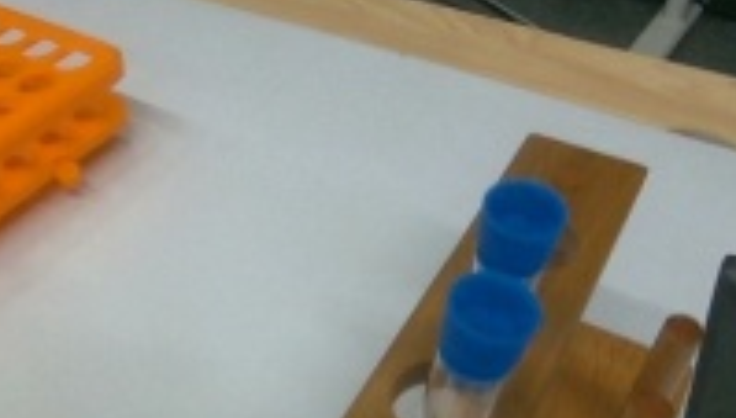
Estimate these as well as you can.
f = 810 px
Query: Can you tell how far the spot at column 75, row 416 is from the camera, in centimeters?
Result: About 26.7 cm
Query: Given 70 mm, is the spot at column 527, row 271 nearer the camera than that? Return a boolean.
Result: False
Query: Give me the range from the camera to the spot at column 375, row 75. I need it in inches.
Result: About 17.2 in
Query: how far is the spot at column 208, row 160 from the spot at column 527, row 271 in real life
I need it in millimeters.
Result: About 238 mm
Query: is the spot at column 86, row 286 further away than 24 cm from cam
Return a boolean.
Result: True
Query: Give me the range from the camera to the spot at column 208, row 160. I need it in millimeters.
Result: About 379 mm
